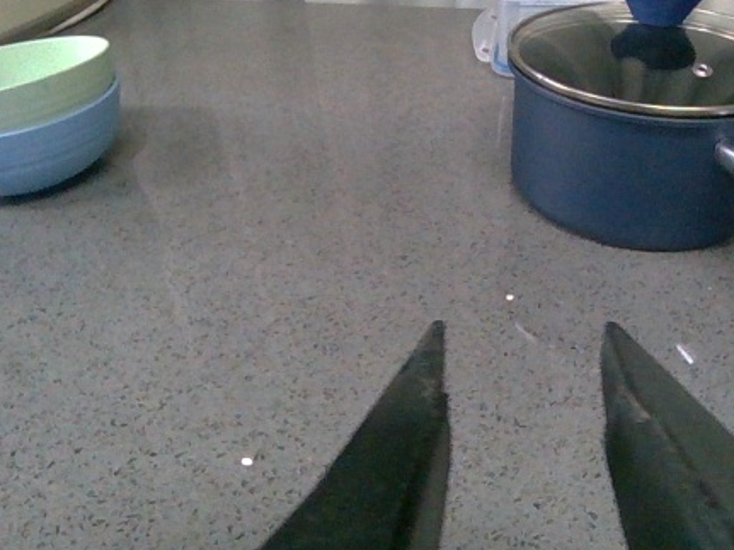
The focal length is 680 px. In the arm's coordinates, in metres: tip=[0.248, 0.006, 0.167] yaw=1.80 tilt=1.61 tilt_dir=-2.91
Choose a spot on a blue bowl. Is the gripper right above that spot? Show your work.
Blue bowl: pixel (12, 147)
Going straight down, the gripper lands: below the image
Gap right in the image ≈ -0.263 m
Gap up in the image ≈ 0.271 m
Image right, in the arm's axes = (cos(yaw), sin(yaw)) = (cos(1.80), sin(1.80)) = (-0.227, 0.974)
Image up, in the arm's axes = (-sin(yaw), cos(yaw)) = (-0.974, -0.227)
Move = gap right × image right + gap up × image up = -0.263 × (-0.227, 0.974) + 0.271 × (-0.974, -0.227) = (-0.204, -0.318) m
New position = tip + move = (0.248, 0.006) + (-0.204, -0.318) = (0.044, -0.312) m
Length of the move = √((-0.204)² + (-0.318)²) = 0.378 m
Lined up (within 0.02 m)? 0.378 ≥ 0.02, so no
